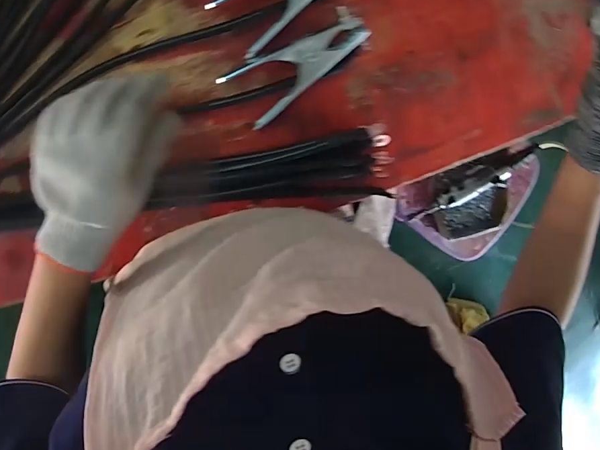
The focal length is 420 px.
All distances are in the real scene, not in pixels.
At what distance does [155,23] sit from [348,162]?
0.725ft

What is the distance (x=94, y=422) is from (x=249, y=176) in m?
0.251

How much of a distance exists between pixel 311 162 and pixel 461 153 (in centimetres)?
16.3

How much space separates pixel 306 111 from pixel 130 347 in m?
0.259

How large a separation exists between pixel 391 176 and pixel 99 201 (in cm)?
27.5

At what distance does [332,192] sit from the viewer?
40.5 centimetres

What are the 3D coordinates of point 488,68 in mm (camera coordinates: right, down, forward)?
(205, -152, 377)

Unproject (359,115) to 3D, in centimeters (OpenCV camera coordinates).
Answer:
(6.0, -10.2, 38.6)

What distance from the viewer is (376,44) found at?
35.3cm

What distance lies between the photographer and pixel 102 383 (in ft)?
0.629

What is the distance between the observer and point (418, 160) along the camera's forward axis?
1.356 ft

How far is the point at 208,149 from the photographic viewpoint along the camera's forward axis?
1.237 ft

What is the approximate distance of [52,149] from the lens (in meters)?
0.252

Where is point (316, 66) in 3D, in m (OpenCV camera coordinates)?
(0.018, -0.135, 0.340)

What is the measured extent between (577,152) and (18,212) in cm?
57.8

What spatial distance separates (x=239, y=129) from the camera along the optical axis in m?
0.377

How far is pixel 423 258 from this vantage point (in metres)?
1.444

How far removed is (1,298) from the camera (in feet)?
1.440
